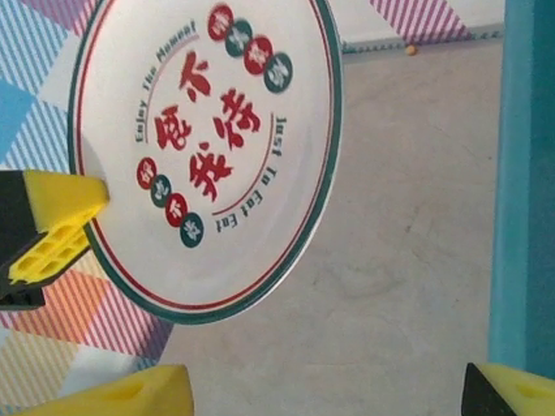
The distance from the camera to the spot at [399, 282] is 440 mm.
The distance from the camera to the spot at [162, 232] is 255 mm.
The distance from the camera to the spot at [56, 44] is 614 mm.
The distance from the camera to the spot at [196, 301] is 226 mm.
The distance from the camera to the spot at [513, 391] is 75 mm.
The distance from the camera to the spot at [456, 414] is 360 mm.
